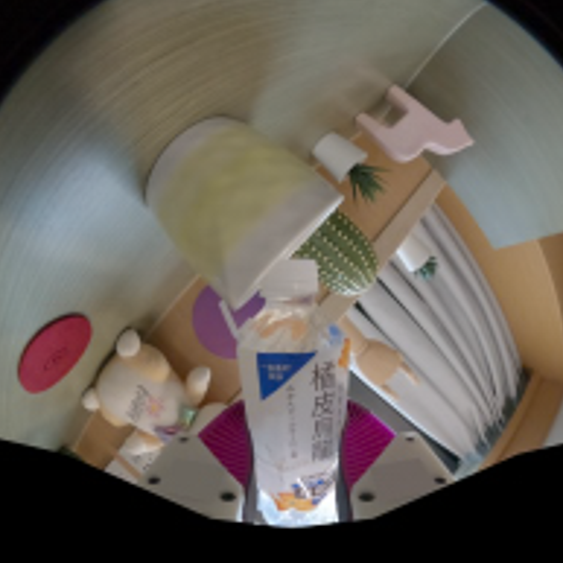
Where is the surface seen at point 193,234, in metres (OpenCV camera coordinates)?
(-0.041, -0.022, 0.114)

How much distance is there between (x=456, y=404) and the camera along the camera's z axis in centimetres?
75.1

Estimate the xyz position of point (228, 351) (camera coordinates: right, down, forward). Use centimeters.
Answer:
(-7.6, 10.0, 35.3)

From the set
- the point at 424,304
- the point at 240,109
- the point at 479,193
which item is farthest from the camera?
the point at 424,304

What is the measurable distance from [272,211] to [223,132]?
0.054 meters

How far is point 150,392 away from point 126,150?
25.2 cm

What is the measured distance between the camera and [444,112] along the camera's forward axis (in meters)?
0.308

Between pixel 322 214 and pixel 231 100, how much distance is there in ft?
0.278

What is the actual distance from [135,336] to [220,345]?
13.3 centimetres

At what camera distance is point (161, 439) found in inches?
9.56

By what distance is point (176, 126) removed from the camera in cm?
9.9

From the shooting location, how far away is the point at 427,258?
0.420m

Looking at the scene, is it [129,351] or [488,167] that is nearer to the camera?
[129,351]

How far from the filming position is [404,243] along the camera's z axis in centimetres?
42.6

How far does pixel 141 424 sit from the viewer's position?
231 millimetres

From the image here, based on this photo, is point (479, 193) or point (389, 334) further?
point (389, 334)

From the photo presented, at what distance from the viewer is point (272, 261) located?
0.105 metres

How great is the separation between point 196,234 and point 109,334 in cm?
17.3

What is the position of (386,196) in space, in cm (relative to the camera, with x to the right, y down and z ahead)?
(18.7, -15.6, 41.6)

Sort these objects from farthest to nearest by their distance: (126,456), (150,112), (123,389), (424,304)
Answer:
(424,304) → (126,456) → (123,389) → (150,112)

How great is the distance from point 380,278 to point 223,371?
1.704 ft

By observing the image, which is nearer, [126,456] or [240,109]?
[240,109]

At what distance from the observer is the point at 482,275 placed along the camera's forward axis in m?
0.811
